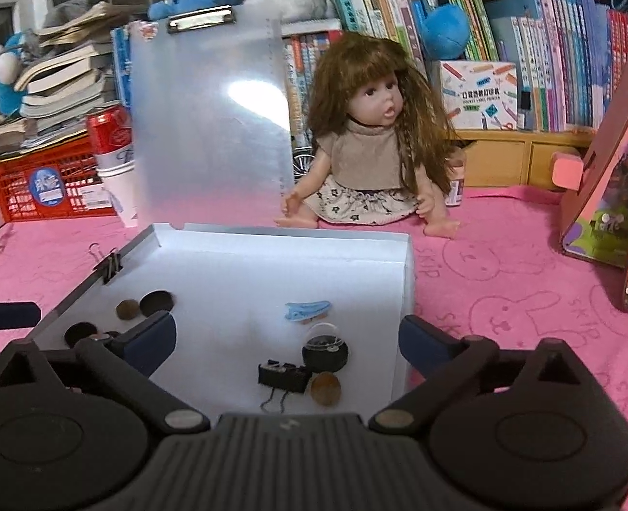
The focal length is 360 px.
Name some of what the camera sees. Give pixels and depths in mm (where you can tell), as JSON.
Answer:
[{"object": "shallow white tray", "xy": [285, 238], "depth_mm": 372}, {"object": "black binder clip", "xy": [283, 376], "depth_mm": 233}, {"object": "blue clip", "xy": [307, 310], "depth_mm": 291}, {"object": "clear dome", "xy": [323, 338]}]

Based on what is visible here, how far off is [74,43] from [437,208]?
589mm

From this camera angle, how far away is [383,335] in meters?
0.27

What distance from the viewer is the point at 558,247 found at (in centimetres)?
34.8

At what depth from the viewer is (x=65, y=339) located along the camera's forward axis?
0.26m

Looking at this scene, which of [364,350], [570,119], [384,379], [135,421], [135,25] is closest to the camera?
[135,421]

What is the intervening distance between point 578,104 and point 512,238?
0.971ft

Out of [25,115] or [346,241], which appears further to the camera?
[25,115]

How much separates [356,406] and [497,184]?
0.40m

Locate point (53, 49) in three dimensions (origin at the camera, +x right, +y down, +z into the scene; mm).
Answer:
(-471, -368, 448)

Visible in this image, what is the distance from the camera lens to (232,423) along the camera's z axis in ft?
0.18

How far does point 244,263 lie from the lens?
37.3cm

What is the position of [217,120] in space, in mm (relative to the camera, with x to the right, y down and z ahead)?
(-129, -181, 451)

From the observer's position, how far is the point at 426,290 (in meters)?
0.32

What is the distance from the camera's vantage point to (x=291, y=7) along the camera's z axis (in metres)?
0.41

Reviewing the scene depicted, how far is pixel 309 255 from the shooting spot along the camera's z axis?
0.37 m

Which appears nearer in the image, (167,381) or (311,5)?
(167,381)

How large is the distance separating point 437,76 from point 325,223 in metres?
0.25
